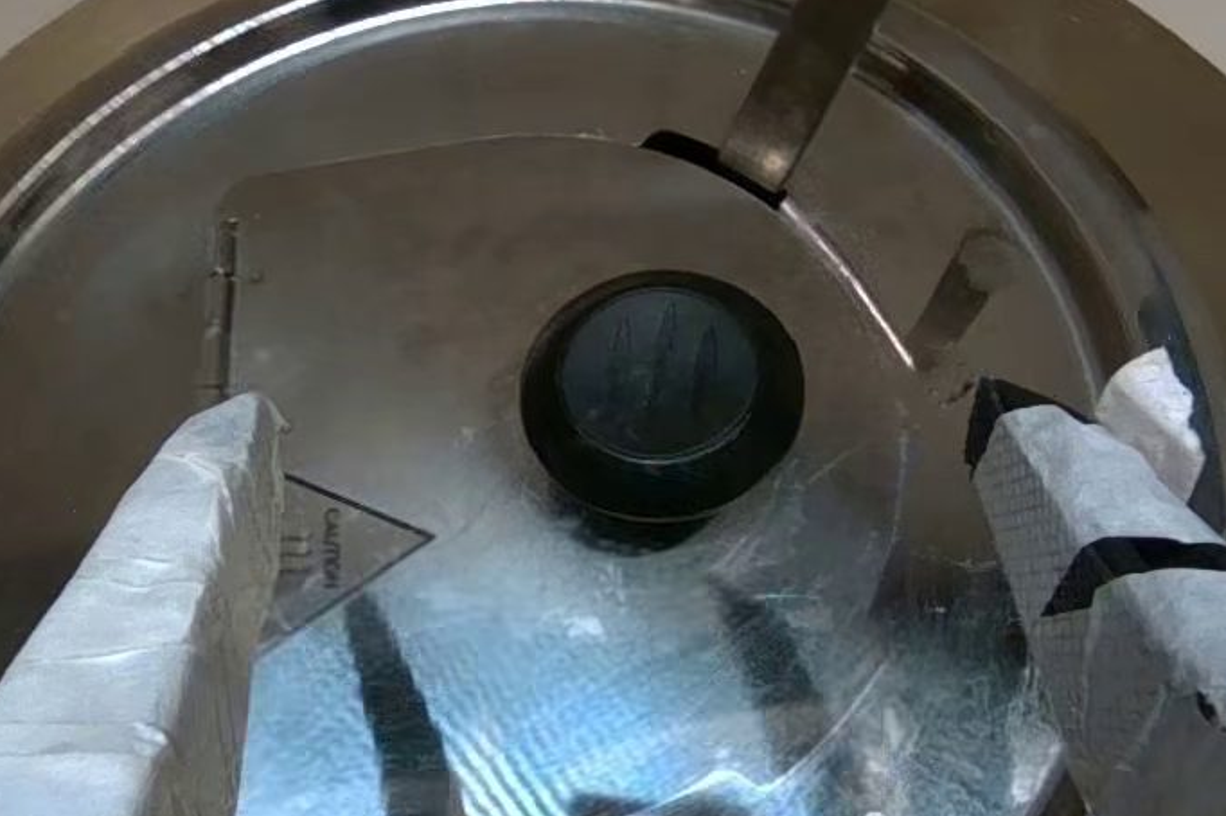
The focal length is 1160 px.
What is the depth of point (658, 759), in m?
0.170
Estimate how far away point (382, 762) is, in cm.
17.5
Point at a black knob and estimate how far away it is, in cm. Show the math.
Pixel: (658, 381)
Edges: (522, 396), (802, 396)
Span in the image = 802 - 522 = 280 px
True span ≈ 4.4 cm
Depth = focal length · true span / span in the image = 1160 · 4.4 / 280 = 18.2 cm
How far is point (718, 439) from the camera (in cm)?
17.7
